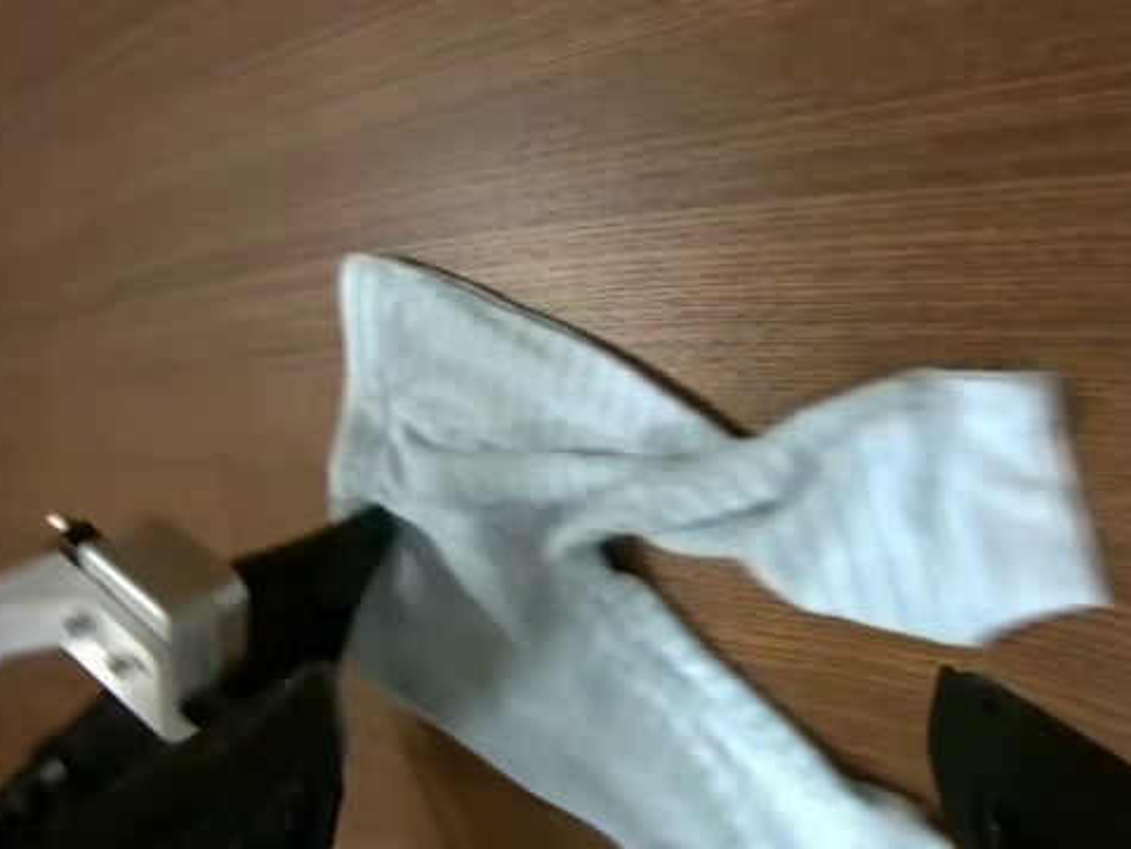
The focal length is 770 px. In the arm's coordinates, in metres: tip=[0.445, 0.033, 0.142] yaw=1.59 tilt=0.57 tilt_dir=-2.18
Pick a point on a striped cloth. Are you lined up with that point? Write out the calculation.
Striped cloth: pixel (894, 508)
Spot straight below the gripper: (891, 492)
Error right in the image ~ 0.001 m
Error up in the image ~ -0.005 m
Image right, in the arm's axes = (cos(yaw), sin(yaw)) = (cos(1.59), sin(1.59)) = (-0.019, 1.000)
Image up, in the arm's axes = (-sin(yaw), cos(yaw)) = (-1.000, -0.019)
Move = error right * image right + error up * image up = 0.001 * (-0.019, 1.000) + (-0.005) * (-1.000, -0.019) = (0.005, 0.001) m
Goal = tip + move = (0.445, 0.033) + (0.005, 0.001) = (0.450, 0.034) m
Distance to move = sqrt(0.005**2 + 0.001**2) = 0.005 m
Lined up (within 0.02 m)? 0.005 < 0.02, so yes
